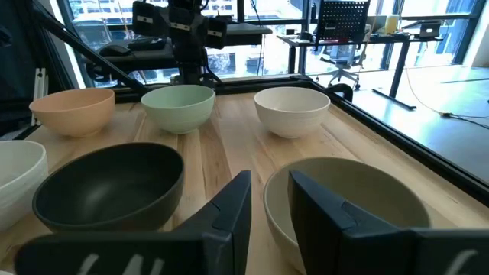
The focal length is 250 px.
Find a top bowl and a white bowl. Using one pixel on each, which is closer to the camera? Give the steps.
Top bowl: pixel (365, 186), depth ≈ 28.7 cm
White bowl: pixel (287, 105), depth ≈ 58.3 cm
Comparison: 28.7 < 58.3
Closer: top bowl
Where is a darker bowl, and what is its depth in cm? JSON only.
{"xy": [112, 191], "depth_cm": 33.9}
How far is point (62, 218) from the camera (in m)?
0.269
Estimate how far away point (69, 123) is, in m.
0.470
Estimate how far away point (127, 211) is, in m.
0.317
